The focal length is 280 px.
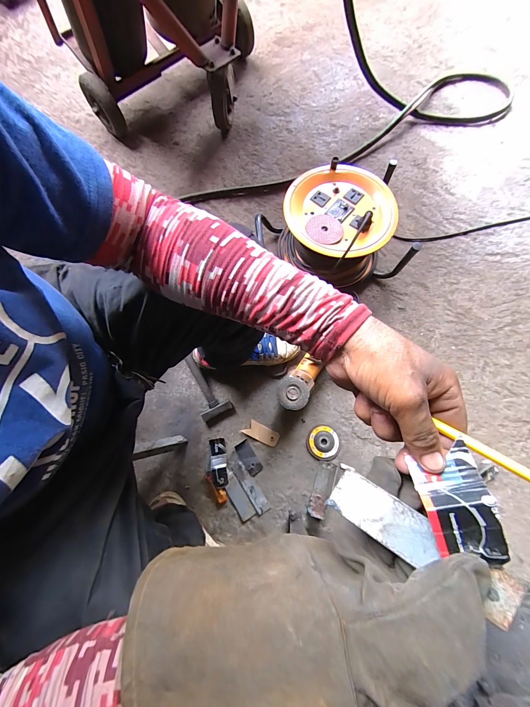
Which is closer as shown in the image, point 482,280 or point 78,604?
point 78,604

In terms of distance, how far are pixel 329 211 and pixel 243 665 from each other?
79.5 cm

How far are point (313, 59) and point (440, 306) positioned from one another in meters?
1.26

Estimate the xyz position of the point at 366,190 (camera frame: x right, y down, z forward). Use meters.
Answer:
(0.266, -0.435, 0.707)

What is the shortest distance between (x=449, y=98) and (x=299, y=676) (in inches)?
65.81

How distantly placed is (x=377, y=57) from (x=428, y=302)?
1.23 m

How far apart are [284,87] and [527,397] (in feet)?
4.91

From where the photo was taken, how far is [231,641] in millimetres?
189

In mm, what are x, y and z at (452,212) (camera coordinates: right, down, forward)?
(635, -487, 921)

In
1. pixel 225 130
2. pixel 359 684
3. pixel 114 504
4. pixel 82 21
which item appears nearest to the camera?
pixel 359 684

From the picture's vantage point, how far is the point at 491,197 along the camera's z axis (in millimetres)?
934

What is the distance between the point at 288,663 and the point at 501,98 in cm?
171.3

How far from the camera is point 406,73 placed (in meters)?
1.12

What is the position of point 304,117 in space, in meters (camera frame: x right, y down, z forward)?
(0.158, -0.972, 1.065)

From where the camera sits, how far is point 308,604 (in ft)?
0.65

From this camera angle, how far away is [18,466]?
0.20 m

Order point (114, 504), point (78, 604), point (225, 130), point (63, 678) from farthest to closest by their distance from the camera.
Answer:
point (225, 130)
point (114, 504)
point (78, 604)
point (63, 678)

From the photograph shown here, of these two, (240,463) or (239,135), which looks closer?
(240,463)

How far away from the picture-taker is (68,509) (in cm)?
32.4

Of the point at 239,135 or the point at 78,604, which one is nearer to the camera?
the point at 78,604

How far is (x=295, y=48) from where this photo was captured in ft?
4.07

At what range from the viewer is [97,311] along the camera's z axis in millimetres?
357

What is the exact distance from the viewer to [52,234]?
19.4cm
